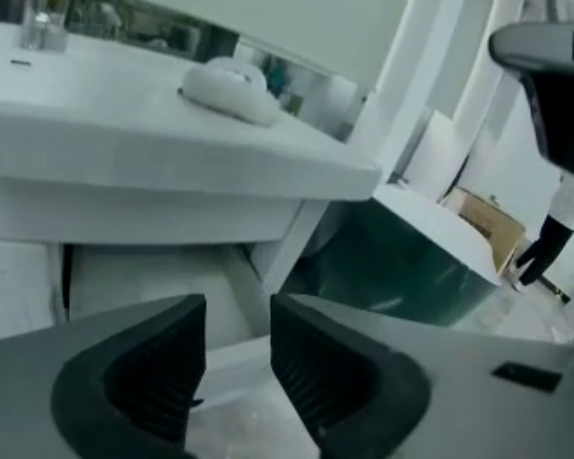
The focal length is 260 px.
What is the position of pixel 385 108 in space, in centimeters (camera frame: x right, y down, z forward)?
(49.1, -55.4, 114.8)

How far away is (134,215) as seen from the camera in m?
0.212

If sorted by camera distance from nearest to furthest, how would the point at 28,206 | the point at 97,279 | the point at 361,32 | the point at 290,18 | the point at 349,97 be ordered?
the point at 28,206
the point at 97,279
the point at 290,18
the point at 361,32
the point at 349,97

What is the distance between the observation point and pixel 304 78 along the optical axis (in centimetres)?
138.9

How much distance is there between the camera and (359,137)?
1.270m

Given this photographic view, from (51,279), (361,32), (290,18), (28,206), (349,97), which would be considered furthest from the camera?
(349,97)

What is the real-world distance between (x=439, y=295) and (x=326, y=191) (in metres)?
0.483

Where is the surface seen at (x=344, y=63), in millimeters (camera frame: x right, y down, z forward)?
(268, -681, 960)

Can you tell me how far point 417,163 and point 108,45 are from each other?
7.321 ft

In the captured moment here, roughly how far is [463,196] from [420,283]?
4.728 ft

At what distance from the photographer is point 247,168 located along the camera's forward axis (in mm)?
197

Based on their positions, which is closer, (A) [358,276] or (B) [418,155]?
(A) [358,276]

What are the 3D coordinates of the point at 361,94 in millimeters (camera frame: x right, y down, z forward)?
(462, -764, 1391)

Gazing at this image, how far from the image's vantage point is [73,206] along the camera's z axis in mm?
173

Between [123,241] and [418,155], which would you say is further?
[418,155]

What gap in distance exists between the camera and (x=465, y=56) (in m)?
1.439

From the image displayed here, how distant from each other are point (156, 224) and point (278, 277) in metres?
0.238

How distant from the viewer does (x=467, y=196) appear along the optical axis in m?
1.668

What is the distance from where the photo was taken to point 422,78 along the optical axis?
1057 mm

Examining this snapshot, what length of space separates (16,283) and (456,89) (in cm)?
232.5

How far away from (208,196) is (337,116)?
4.839 feet

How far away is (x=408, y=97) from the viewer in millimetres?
1086

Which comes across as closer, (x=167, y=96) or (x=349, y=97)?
(x=167, y=96)
